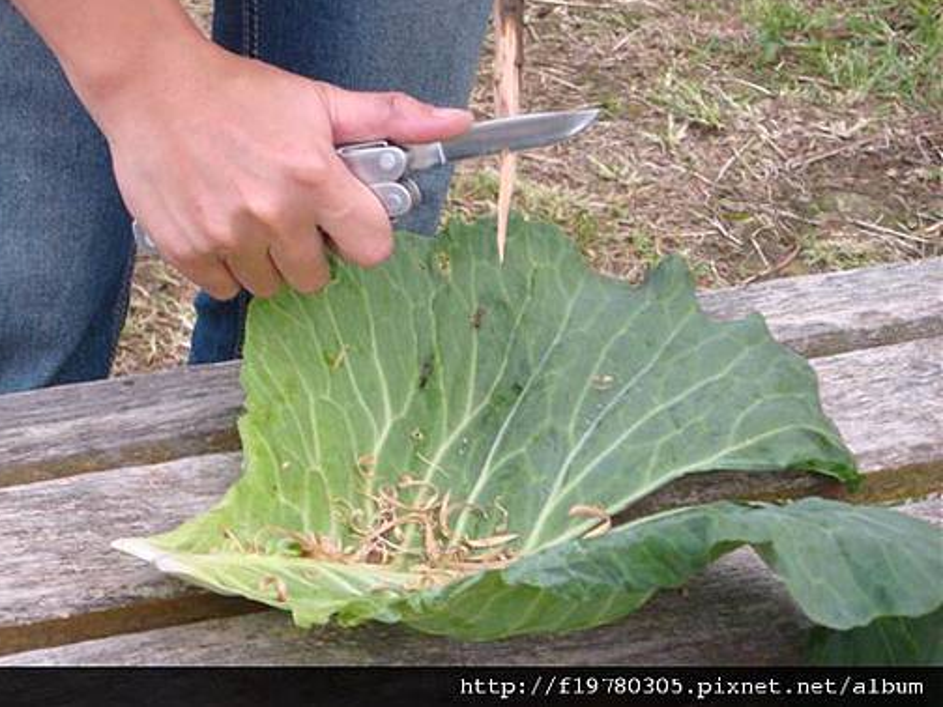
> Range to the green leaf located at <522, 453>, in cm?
105.5 cm
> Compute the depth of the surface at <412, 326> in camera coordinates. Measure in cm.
108.2 cm
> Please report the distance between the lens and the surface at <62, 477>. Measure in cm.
106.3 cm
